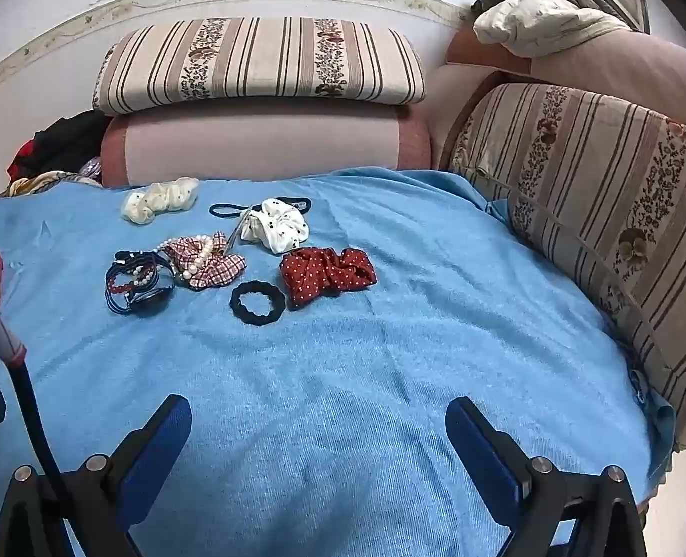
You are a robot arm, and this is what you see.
**Question:** Depth reading at the point at (349, 302) in inches? No need to be exact. Reply in plain English.
**Answer:** Along the camera's viewing axis, the point at (349, 302) is 12 inches out.

**Question:** How much farther from the viewer is the point at (158, 93) than the point at (365, 485) in inches? No need to be exact. Reply in plain English.
**Answer:** Seen from the camera, the point at (158, 93) lies further off than the point at (365, 485) by about 12 inches.

**Question:** I need to know if the point at (459, 202) is closer than 10 inches to the camera.
**Answer:** no

